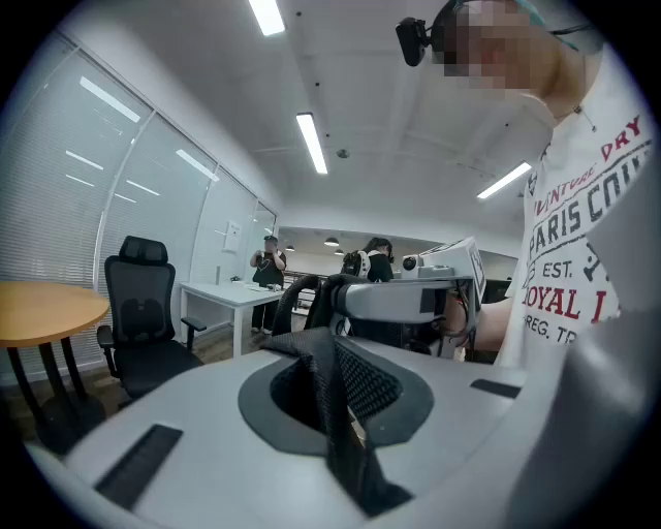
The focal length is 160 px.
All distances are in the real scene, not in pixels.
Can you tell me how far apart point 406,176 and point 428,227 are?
1.180 meters

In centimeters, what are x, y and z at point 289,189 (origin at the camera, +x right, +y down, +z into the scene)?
(-93.3, -170.9, 336.3)

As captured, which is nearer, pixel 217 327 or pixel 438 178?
pixel 217 327

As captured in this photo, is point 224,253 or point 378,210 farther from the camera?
point 378,210

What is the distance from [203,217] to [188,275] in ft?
2.221

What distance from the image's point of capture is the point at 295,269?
4.175 m

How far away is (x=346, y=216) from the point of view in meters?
3.196

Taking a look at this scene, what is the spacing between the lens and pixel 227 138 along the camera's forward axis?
1.470 m

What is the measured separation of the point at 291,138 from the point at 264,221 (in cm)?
158.4

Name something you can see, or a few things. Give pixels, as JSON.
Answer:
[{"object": "chair", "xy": [143, 320]}, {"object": "mesh strap", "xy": [356, 385]}]

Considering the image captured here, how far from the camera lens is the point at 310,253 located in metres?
4.138

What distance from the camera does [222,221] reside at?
1785mm

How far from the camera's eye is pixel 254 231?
259.0 cm

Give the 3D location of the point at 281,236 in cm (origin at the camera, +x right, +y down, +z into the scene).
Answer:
(-121.5, -67.9, 377.8)

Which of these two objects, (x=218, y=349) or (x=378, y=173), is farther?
(x=378, y=173)

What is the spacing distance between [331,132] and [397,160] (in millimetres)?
1321

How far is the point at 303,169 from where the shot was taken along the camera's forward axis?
2919 millimetres

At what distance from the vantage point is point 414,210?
295.6 centimetres
